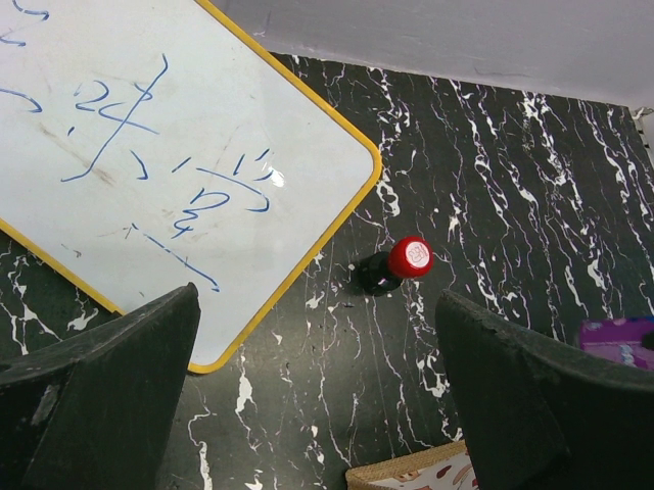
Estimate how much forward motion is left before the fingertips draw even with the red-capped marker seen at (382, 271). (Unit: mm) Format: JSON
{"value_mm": 141}

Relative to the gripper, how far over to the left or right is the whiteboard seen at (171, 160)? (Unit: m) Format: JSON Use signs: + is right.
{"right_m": -0.101}

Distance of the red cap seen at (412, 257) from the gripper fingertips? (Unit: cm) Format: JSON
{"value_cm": 20.2}

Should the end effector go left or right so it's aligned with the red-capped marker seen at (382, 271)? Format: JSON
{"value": "right"}

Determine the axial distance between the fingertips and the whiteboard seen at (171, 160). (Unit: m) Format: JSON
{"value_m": 0.139}

